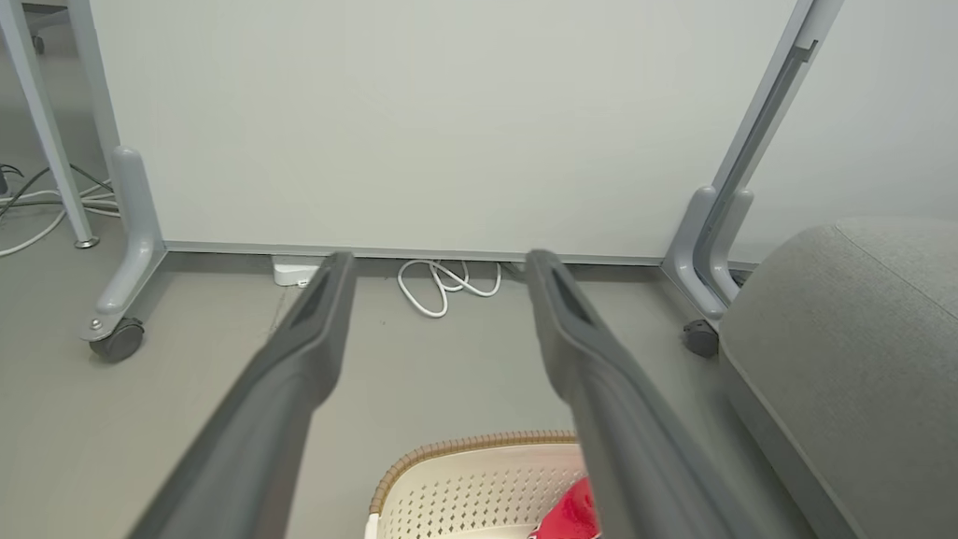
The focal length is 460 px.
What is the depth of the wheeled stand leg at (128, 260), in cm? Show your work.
Physical size ≈ 27.2 cm
Edges: (110, 360), (145, 173)
Apparent size = √((145 - 110)² + (360 - 173)²) = 190 px
Depth = focal length × physical size / apparent size = 460 × 27.2 / 190 = 65.9 cm
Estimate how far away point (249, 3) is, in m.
0.563
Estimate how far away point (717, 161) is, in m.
0.779
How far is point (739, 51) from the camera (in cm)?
67.4
